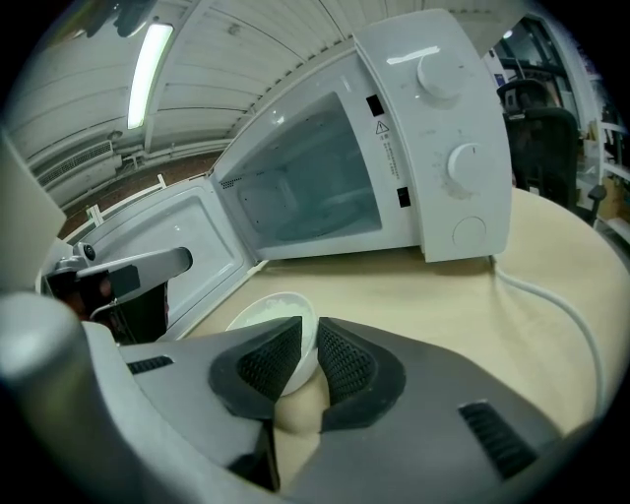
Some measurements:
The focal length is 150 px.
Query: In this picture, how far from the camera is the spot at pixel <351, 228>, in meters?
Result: The depth is 0.229 m.
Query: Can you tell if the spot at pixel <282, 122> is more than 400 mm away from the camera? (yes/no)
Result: No.
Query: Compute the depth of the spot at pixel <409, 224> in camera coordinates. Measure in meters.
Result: Somewhere near 0.164 m.
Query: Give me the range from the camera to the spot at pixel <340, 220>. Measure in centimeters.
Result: The depth is 29.1 cm.
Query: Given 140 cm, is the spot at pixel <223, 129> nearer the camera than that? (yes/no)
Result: No.
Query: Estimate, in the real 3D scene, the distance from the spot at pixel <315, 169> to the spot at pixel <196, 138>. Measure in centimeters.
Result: Estimated: 362.4 cm.
